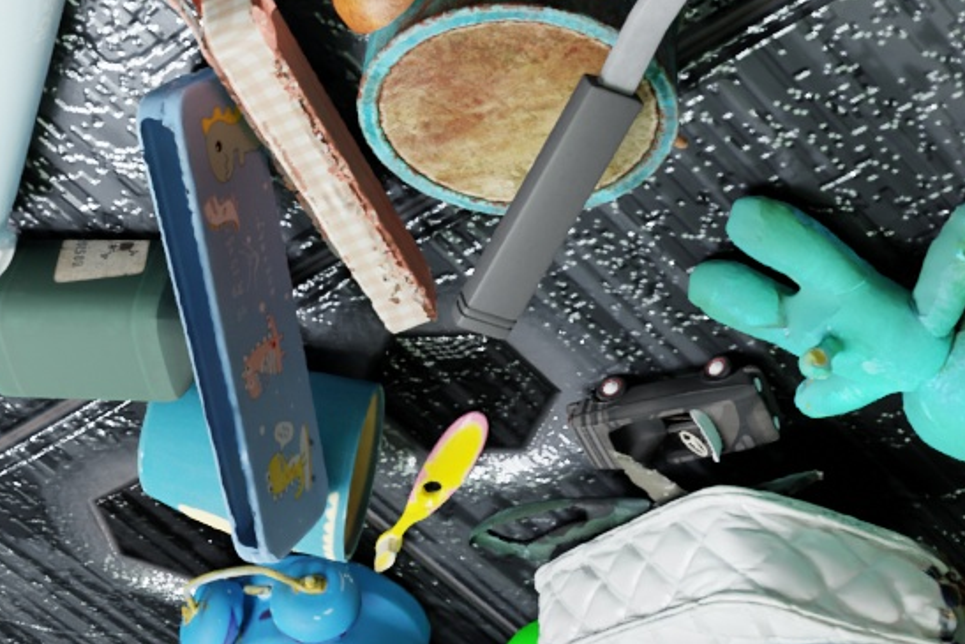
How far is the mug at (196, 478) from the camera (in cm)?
78.3
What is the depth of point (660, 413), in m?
0.716
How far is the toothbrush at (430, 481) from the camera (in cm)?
81.8
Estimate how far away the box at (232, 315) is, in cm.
67.2
